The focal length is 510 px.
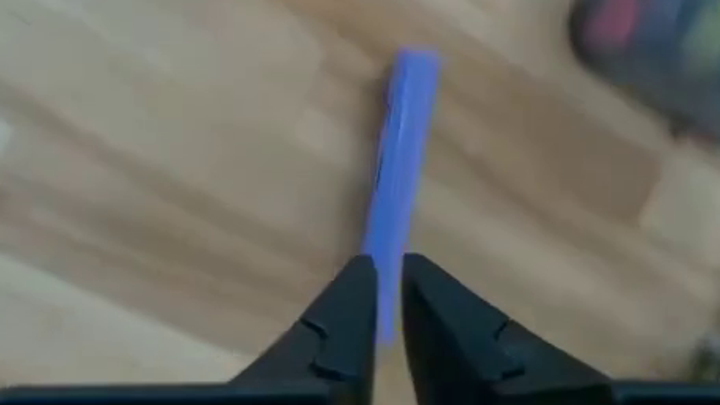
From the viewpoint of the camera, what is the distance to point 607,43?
21.8cm

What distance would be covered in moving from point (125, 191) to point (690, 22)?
230 mm

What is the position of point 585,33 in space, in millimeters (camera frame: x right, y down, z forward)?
(99, -74, 224)

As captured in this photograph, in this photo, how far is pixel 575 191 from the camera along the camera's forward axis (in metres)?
0.24

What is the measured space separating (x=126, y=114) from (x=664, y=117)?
0.809ft

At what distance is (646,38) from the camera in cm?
20.4

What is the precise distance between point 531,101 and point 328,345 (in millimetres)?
197

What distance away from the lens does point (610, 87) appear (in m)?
0.24

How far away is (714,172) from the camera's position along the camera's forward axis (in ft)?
0.87

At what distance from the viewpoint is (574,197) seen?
24.4 centimetres

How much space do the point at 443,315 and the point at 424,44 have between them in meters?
0.17

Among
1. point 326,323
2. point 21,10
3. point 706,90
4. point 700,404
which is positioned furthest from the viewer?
point 706,90

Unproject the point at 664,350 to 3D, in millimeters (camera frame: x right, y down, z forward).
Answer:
(154, 75, 265)

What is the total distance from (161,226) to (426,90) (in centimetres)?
11.9

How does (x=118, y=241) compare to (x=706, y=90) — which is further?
(x=706, y=90)

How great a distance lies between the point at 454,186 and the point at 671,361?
15.3cm

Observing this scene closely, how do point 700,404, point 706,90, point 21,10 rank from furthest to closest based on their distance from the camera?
point 706,90 → point 21,10 → point 700,404

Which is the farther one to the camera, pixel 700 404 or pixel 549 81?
pixel 549 81

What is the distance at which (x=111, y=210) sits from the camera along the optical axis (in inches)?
7.52

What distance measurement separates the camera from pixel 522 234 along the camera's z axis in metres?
0.24

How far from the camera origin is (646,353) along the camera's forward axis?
263mm

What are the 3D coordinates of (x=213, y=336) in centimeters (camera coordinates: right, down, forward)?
(-5.9, 5.4, 20.5)

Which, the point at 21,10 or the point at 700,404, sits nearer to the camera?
the point at 700,404
